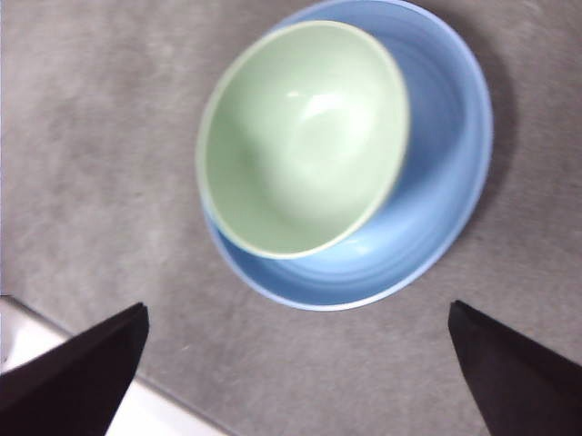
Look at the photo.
What's the range from the camera to the spot at pixel 549,380, in inches?
=> 3.1
Answer this for the image: the spot at pixel 125,168 closer to the camera than the spot at pixel 378,78? Reply YES or NO.
=> NO
Where along the depth axis is the spot at pixel 416,198, counting from the camera, in inches?
=> 9.9
